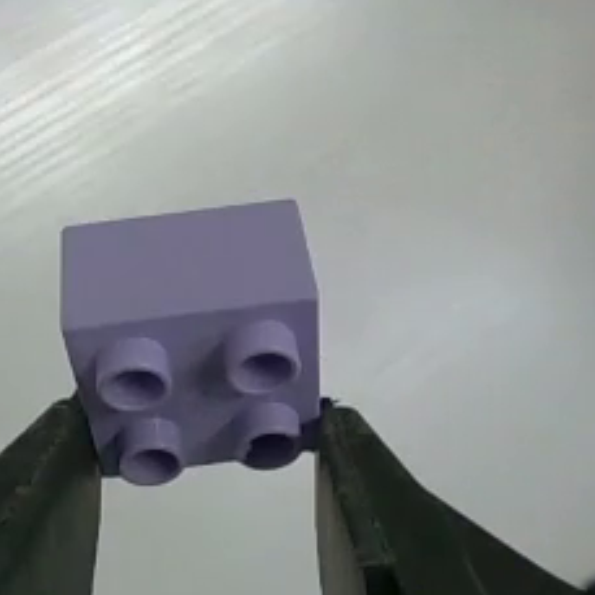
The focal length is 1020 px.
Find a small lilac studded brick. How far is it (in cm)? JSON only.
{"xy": [188, 310], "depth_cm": 12.3}
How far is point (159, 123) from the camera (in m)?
0.355
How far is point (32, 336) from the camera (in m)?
0.341
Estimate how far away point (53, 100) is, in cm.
34.1
